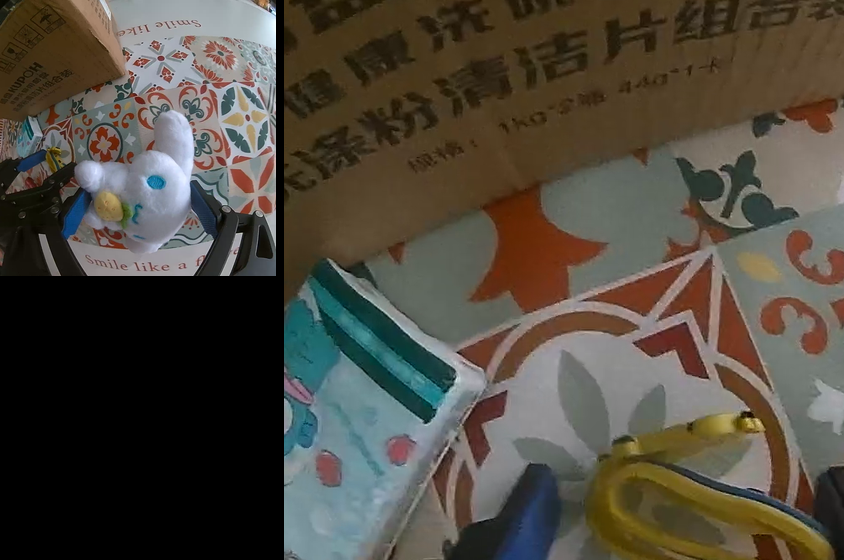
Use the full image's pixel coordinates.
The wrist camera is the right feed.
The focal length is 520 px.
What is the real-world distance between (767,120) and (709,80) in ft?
0.125

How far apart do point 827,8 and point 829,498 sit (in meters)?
0.106

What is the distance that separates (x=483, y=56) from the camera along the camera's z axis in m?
0.084

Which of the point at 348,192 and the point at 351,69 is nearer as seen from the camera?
the point at 351,69

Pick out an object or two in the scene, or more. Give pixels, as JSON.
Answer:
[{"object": "flat yellow looped strap", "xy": [710, 535]}]

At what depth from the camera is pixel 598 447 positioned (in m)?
0.123

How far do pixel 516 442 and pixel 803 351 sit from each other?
0.077 meters

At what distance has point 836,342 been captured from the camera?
0.119 metres

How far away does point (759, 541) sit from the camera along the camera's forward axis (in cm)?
10.9

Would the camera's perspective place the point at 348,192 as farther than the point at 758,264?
No

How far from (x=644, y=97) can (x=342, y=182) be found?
2.70 inches

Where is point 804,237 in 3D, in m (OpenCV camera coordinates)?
(0.064, -0.013, 0.128)

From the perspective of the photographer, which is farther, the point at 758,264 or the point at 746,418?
the point at 758,264

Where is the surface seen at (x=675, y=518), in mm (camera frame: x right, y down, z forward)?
(26, 58, 115)

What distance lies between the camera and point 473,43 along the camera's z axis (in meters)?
0.080

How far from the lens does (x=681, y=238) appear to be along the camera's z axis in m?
0.133

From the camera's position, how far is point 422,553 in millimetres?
123

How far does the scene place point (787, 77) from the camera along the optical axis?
0.116 metres
